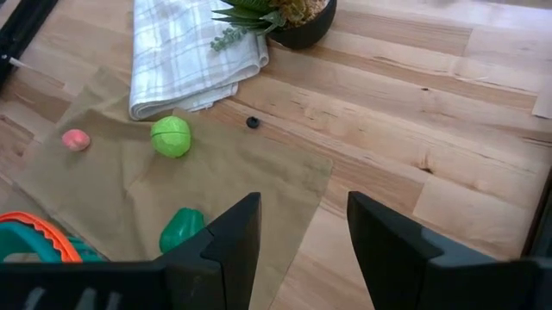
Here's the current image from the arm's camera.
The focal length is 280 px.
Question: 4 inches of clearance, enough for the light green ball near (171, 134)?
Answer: Yes.

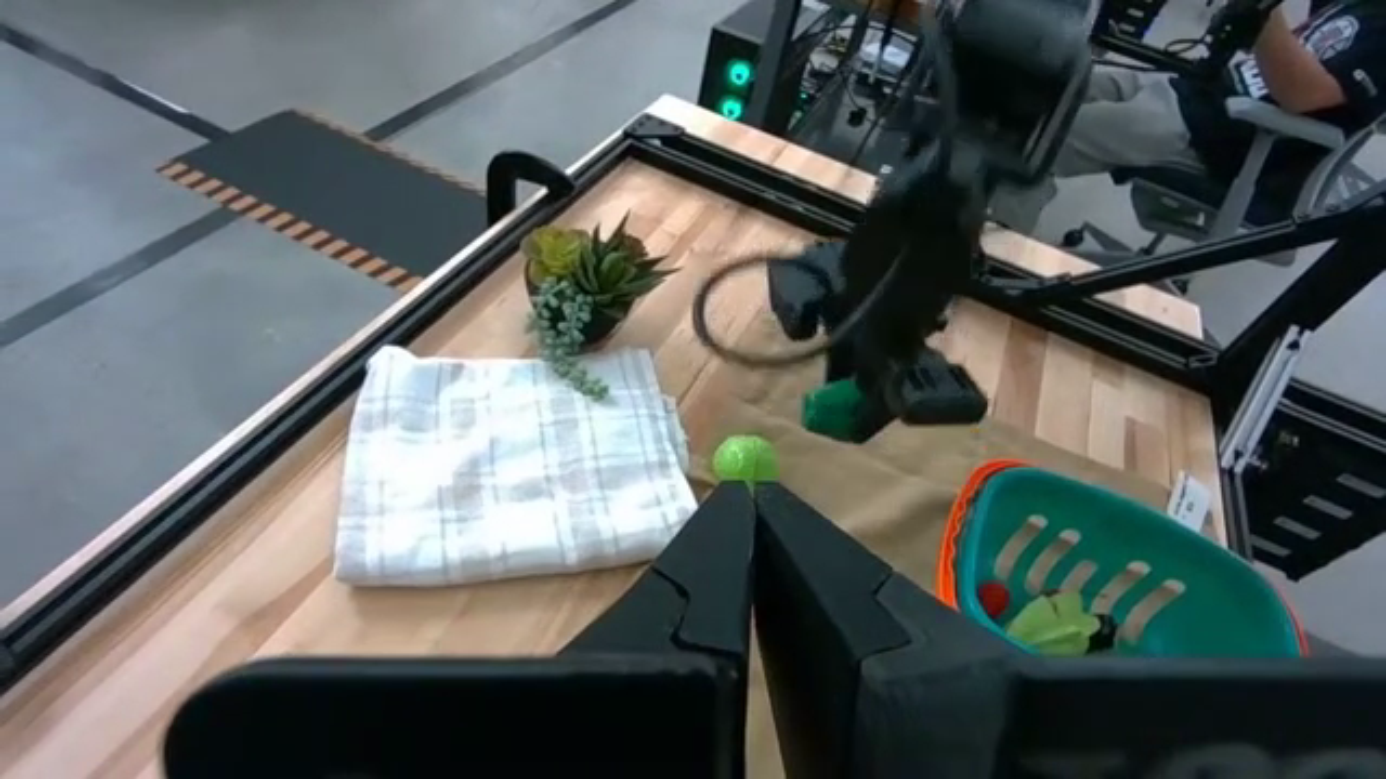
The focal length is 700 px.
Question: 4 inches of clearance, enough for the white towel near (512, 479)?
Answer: No.

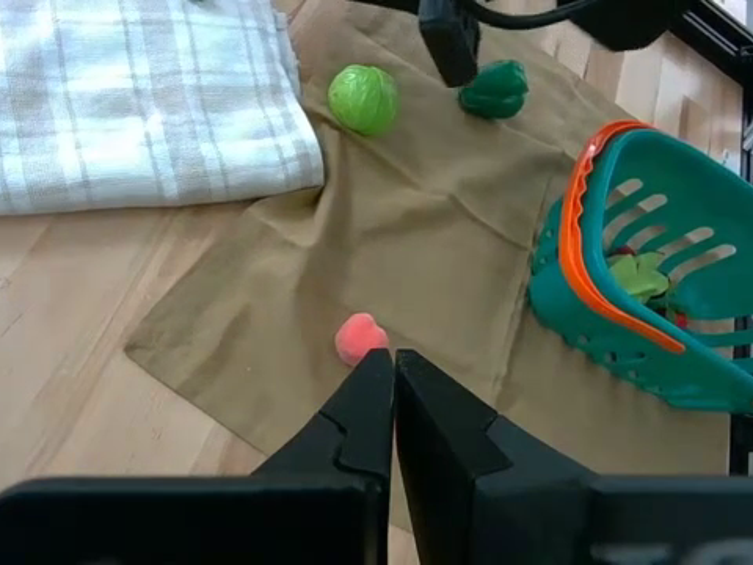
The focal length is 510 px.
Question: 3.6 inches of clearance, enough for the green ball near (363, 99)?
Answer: Yes.

